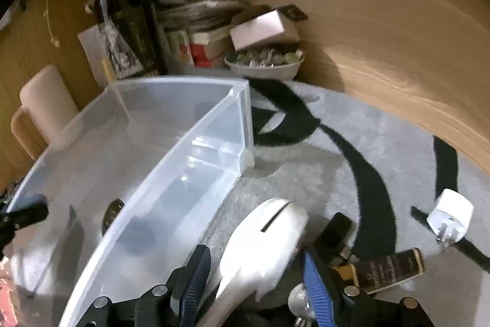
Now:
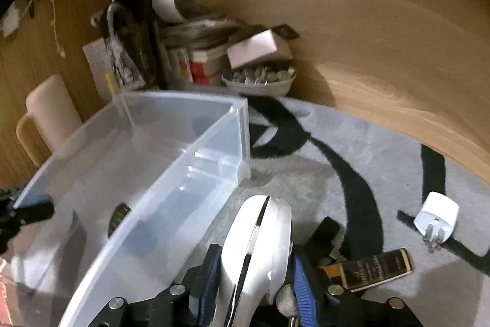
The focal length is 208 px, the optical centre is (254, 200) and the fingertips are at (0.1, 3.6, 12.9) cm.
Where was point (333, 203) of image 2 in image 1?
[345, 198]
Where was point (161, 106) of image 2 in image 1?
[157, 91]
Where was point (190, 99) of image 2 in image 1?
[190, 84]
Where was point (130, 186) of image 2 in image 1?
[128, 178]
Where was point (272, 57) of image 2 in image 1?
[278, 39]
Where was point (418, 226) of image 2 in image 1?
[431, 224]
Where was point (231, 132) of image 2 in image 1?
[231, 117]
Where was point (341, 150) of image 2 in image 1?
[353, 139]
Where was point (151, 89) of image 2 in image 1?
[148, 75]
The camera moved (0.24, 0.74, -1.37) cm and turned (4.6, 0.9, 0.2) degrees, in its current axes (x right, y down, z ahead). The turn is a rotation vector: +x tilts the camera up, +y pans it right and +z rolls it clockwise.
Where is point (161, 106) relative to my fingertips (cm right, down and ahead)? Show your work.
In image 1: (157, 91)
Lens distortion: too large to triangulate
Depth: about 17.4 cm
Right of the camera: about -9.1 cm
Down from the camera: about -9.2 cm
From the fingertips = (right, down, depth) - fingertips = (-9.1, -9.2, 17.4) - (0.1, 3.6, 12.9) = (-9.2, -12.8, 4.5) cm
Would the fingertips close on that exact spot? no
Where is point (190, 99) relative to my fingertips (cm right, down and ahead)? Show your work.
In image 1: (190, 84)
Lens distortion: too large to triangulate
Depth: about 15.3 cm
Right of the camera: about -5.3 cm
Down from the camera: about -8.4 cm
From the fingertips = (right, down, depth) - fingertips = (-5.3, -8.4, 15.3) - (0.1, 3.6, 12.9) = (-5.4, -12.0, 2.4) cm
Would the fingertips close on that exact spot? no
